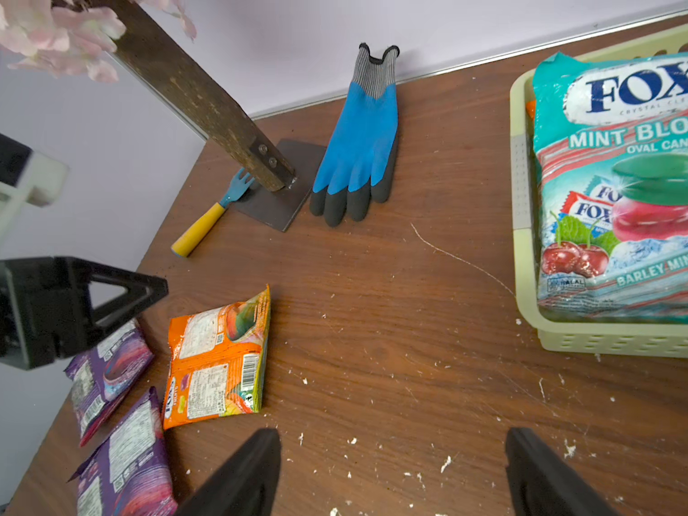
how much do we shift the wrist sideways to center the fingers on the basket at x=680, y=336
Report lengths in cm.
Right 16.9 cm.
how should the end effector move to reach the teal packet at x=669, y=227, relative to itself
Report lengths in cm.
Right 16.6 cm; up 3.2 cm; forward 10.7 cm.
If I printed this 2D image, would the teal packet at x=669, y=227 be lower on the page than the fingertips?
No.
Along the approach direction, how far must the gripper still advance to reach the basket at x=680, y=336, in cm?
7.7 cm.
